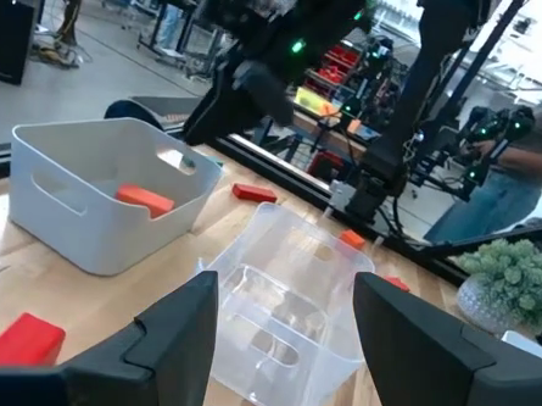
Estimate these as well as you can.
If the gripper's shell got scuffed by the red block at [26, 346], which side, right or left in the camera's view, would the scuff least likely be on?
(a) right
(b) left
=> (a) right
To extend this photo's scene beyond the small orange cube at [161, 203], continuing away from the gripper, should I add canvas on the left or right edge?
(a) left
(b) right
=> (a) left
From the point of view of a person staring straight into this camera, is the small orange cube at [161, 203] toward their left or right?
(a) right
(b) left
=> (a) right
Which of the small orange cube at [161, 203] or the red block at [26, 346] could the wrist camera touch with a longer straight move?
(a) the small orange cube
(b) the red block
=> (a) the small orange cube
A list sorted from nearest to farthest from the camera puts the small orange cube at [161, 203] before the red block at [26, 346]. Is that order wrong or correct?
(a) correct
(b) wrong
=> (b) wrong
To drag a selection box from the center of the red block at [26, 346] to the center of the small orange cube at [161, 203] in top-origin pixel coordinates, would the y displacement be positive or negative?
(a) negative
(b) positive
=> (a) negative
